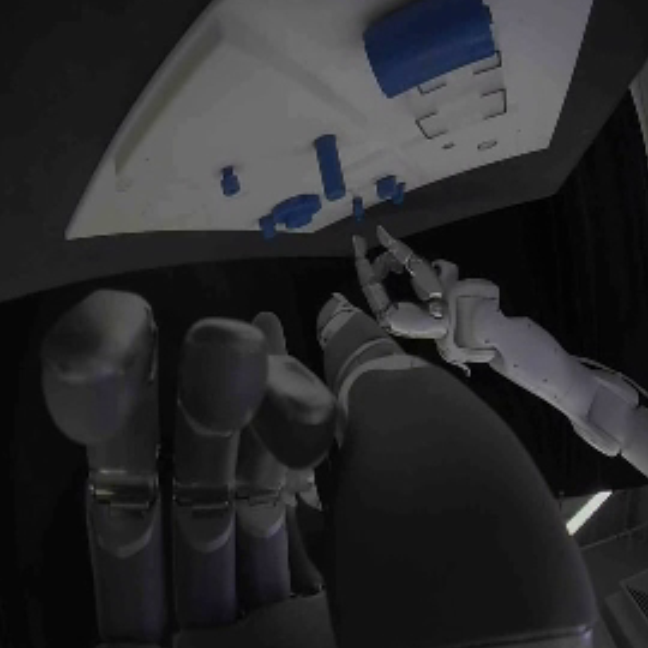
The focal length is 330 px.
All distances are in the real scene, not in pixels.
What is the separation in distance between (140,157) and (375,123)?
0.579ft

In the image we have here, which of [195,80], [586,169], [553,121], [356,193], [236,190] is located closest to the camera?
[195,80]

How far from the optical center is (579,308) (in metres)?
1.19

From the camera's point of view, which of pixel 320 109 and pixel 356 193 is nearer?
pixel 320 109

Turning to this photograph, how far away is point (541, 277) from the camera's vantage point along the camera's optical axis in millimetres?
1246

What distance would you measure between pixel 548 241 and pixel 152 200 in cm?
150.4

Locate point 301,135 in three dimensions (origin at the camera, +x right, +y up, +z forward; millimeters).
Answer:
(-17, 108, 222)

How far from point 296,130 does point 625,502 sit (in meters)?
2.94

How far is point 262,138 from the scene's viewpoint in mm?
210

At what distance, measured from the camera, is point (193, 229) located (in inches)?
14.16

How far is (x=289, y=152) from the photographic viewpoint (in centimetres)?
24.0

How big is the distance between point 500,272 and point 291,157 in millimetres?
1048

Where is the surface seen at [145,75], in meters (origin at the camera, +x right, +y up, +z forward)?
(-0.096, 0.113, 0.148)

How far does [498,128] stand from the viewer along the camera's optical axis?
0.28 metres

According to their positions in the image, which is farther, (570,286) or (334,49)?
(570,286)

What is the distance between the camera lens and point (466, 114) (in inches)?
8.60

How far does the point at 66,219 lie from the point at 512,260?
1.23 m

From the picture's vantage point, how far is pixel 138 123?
16.4 centimetres

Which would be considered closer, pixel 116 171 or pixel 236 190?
pixel 116 171

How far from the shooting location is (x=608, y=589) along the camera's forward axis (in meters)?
1.36

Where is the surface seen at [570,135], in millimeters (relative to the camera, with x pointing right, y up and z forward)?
(310, 214, 330)

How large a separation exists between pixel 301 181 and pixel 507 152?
10.34 inches

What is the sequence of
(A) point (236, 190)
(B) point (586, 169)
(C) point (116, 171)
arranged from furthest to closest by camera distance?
(B) point (586, 169) > (A) point (236, 190) > (C) point (116, 171)
